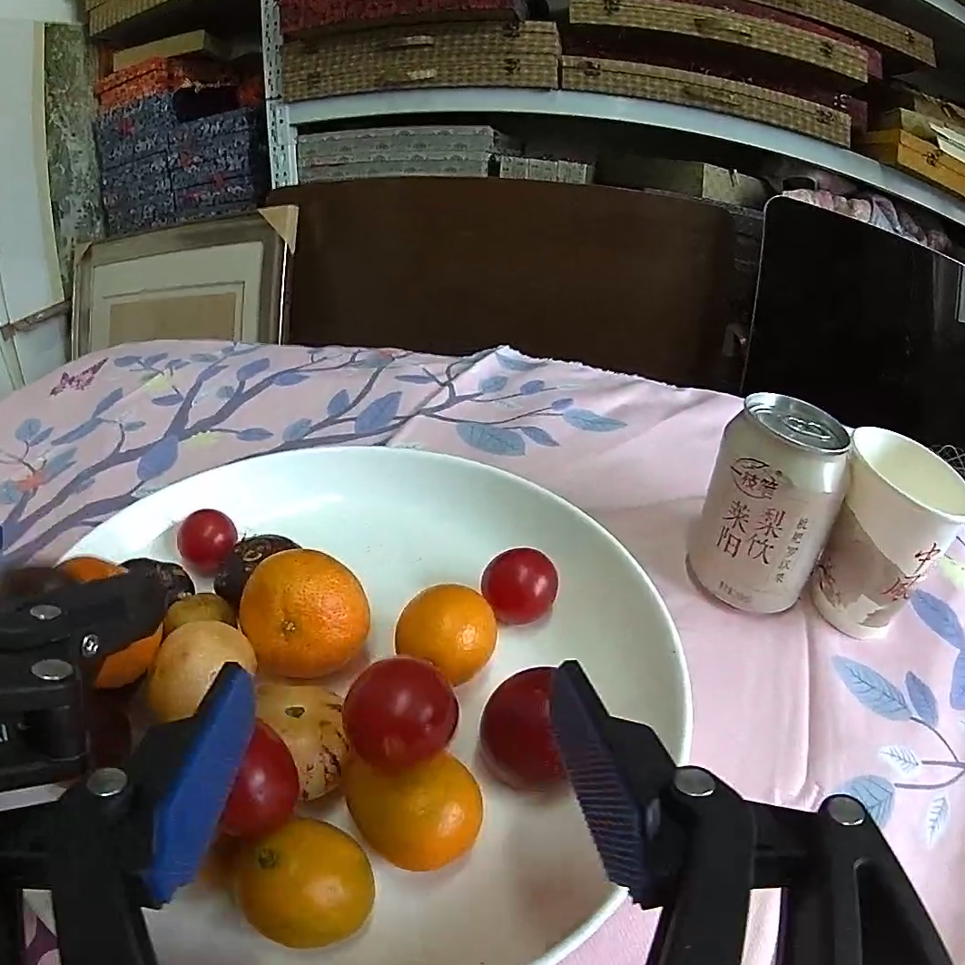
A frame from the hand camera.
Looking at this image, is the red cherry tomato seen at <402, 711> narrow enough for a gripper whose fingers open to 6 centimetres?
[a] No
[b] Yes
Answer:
b
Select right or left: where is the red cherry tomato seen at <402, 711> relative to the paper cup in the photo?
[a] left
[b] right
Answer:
a
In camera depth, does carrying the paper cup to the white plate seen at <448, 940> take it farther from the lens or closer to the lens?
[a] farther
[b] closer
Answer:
b
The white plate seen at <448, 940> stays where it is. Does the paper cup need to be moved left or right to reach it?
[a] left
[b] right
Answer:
a
